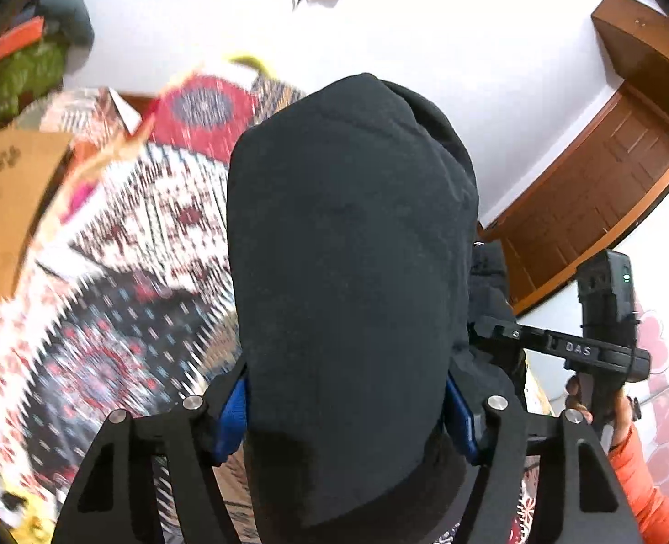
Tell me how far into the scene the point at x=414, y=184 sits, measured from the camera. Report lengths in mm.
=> around 95 mm
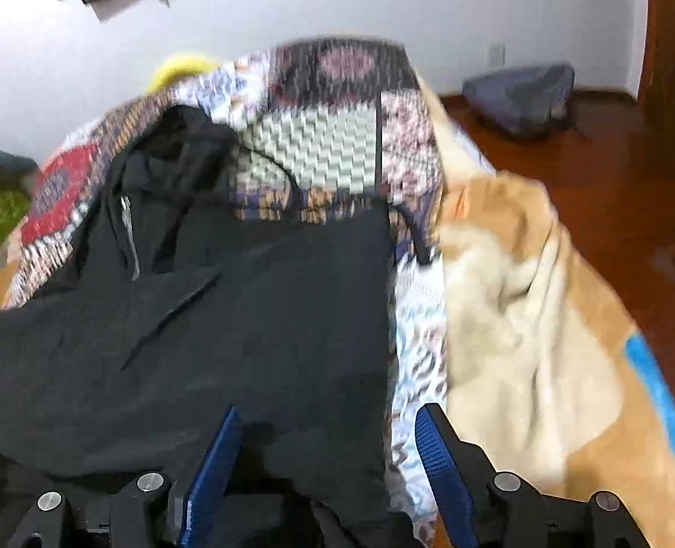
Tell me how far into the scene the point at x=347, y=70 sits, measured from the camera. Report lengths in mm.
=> around 546 mm
